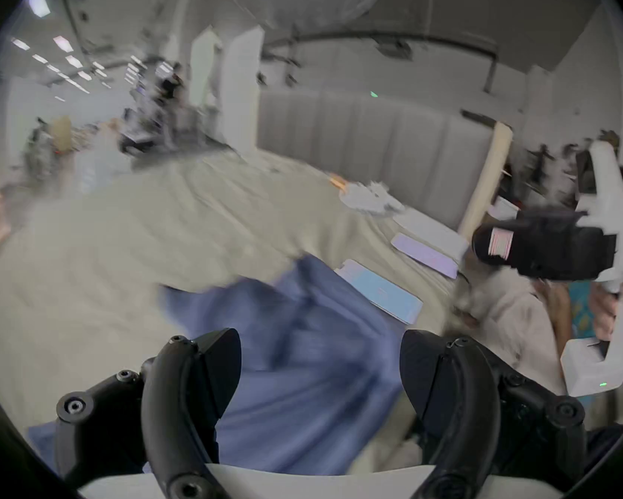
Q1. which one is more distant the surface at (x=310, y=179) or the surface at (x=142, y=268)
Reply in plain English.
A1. the surface at (x=310, y=179)

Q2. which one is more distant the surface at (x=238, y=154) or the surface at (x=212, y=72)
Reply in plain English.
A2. the surface at (x=212, y=72)

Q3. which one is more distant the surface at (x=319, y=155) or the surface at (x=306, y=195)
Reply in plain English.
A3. the surface at (x=319, y=155)

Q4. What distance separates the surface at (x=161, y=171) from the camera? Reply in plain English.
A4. The depth is 658 mm.

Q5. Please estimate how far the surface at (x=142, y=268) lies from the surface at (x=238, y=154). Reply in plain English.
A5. Around 793 mm, point to point.

